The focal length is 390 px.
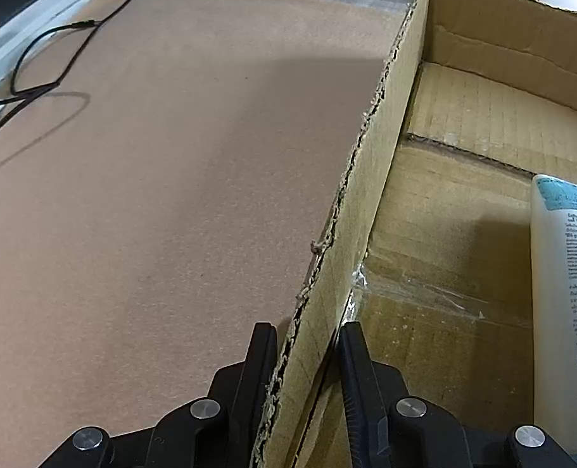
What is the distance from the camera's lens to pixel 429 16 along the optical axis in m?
0.198

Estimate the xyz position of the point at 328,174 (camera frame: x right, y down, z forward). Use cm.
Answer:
(1.8, -2.8, 18.0)

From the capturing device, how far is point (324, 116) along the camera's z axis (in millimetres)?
203

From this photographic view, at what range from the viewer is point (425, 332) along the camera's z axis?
13.1cm

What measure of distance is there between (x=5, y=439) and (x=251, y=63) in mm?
250

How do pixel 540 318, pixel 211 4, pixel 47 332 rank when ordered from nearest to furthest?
pixel 540 318 < pixel 47 332 < pixel 211 4

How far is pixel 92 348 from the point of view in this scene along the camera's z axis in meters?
0.140

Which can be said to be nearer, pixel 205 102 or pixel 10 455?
pixel 10 455

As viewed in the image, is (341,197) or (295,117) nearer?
(341,197)

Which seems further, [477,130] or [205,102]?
[205,102]

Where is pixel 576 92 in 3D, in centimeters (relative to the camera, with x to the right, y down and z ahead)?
(18.4, -9.2, 18.8)

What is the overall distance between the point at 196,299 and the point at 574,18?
25.5 cm

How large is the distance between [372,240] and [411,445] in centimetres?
9.5

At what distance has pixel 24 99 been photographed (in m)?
0.243

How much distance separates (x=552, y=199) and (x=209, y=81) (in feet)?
0.658

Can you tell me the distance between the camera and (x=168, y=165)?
0.624ft

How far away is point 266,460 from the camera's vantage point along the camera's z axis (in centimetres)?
7.4

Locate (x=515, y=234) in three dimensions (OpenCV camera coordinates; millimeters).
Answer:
(99, 0, 150)

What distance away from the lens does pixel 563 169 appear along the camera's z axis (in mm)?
168

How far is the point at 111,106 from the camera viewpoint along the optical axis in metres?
0.224

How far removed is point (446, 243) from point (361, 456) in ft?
0.341

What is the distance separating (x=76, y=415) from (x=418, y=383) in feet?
0.425

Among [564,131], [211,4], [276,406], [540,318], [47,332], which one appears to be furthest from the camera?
[211,4]
